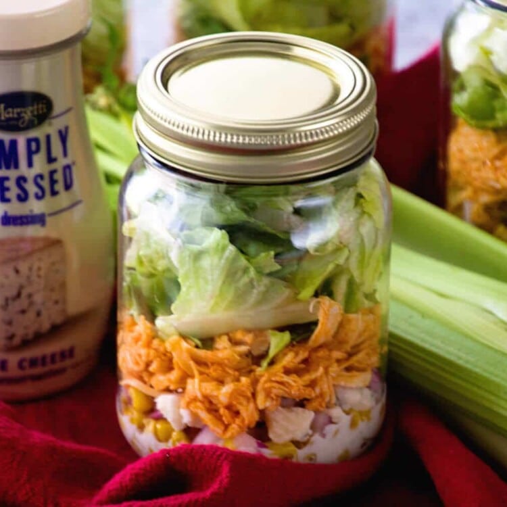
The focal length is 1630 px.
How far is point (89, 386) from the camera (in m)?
0.57
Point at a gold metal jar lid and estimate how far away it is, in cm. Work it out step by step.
Location: (255, 107)
Edges: (138, 105), (375, 111)
Apparent span = √((375 - 138)² + (111 - 105)²) = 237 px
Actual span ≈ 7.0 cm
Distance = focal length · actual span / apparent span = 1630 · 7.0 / 237 = 48.1 cm
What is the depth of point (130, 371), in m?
0.52
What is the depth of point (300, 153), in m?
0.47
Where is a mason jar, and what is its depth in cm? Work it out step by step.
Location: (255, 251)
Edges: (252, 451), (255, 32)
Apparent span = √((255 - 252)² + (451 - 32)²) = 419 px
Actual span ≈ 12.7 cm
Distance = focal length · actual span / apparent span = 1630 · 12.7 / 419 = 49.4 cm
